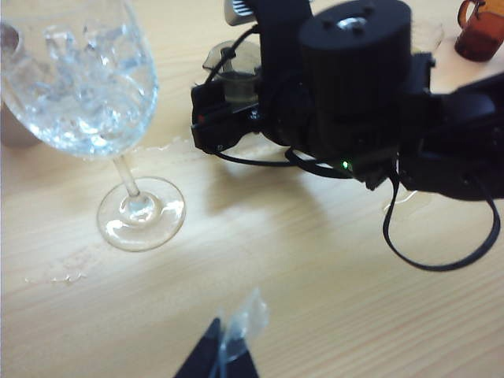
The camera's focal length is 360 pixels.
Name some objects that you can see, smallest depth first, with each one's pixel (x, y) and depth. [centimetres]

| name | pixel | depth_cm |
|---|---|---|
| clear wine glass | [80, 75] | 17.4 |
| amber glass mug | [482, 35] | 43.7 |

